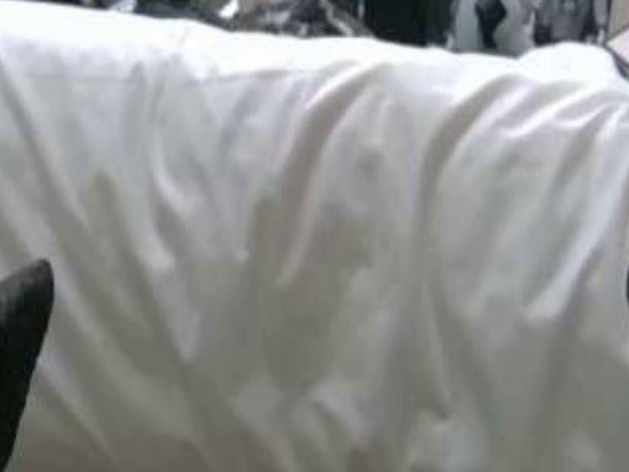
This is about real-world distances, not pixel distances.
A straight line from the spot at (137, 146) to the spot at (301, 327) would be 6 inches long.
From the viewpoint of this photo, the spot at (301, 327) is 16 inches away.
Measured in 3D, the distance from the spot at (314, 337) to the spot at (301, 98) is 4 inches.
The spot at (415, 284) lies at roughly 15 inches from the camera.
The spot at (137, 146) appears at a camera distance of 17 inches.
